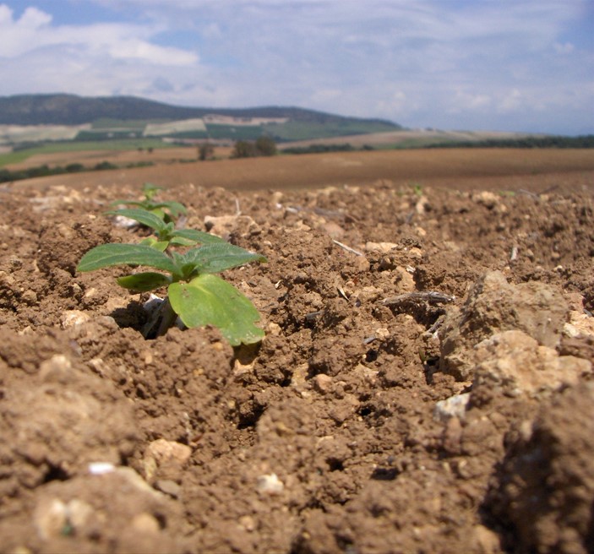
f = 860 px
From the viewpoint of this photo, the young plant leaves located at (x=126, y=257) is 0.406 metres away.
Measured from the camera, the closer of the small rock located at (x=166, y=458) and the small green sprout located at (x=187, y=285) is the small rock.
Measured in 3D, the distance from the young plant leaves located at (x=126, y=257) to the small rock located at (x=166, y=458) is 0.103 metres.
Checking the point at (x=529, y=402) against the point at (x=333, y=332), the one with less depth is the point at (x=529, y=402).
